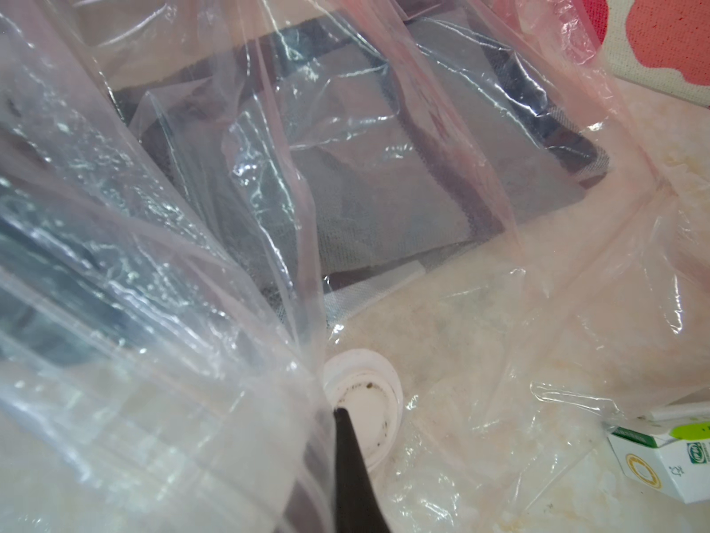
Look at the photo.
1. distance from the point at [612, 85] to the point at [609, 337]? (in cm) Digits only.
27.1
2. Tell me the distance from the viewpoint to the point at [490, 493]. (in cm) Digits only.
25.8
3. Between the point at [566, 438] and the point at [612, 85], which is nearer the lens?
point at [566, 438]
4. closest to cam between the point at [609, 337] and the point at [540, 514]?
point at [540, 514]
5. How far off is the point at [525, 453] from whoever took this picture? (in cm) Digits only.
26.9
6. how far between the point at [525, 453] and the point at [490, 493]
(in cm) Digits only.
4.4
7. Compute the depth of the point at [550, 307] in camera coordinates. (in cm) Digits only.
29.1
8. How far do you reckon the point at [540, 514] is from the point at [550, 307]? (in cm) Digits only.
15.7
